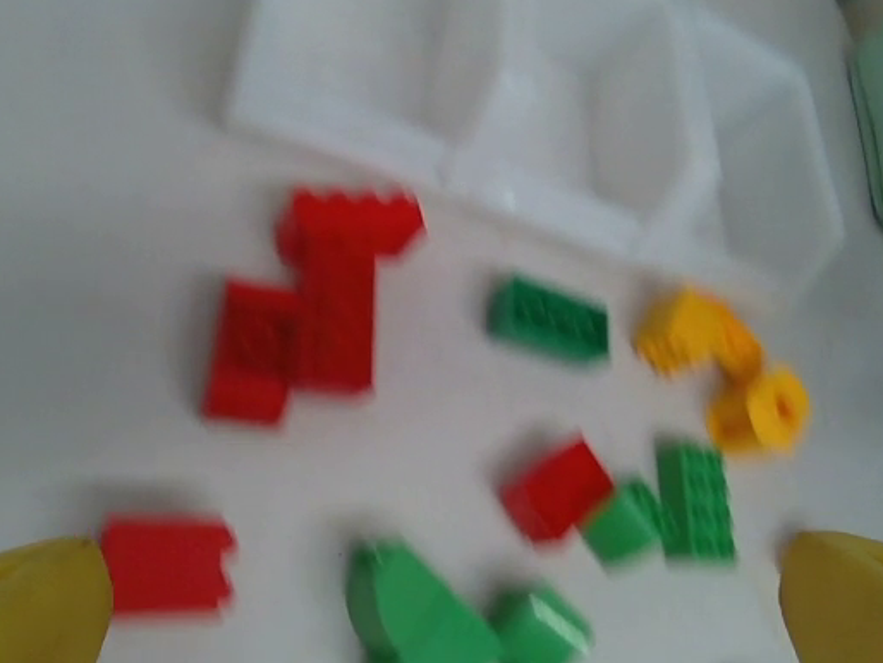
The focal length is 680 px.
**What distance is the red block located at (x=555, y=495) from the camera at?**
31.2 cm

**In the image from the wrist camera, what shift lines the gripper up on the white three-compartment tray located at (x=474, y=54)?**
right 1.9 cm; up 4.4 cm

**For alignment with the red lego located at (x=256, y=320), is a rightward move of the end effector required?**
no

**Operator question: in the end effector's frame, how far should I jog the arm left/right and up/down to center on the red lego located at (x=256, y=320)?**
left 7.5 cm; down 4.9 cm

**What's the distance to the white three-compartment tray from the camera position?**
35.4 cm

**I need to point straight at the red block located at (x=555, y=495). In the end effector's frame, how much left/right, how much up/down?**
right 5.4 cm; down 13.7 cm

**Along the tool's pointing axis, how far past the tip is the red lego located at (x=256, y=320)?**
18.0 cm

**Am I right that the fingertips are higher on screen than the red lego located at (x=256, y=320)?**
no

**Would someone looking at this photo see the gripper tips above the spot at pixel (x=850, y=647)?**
yes

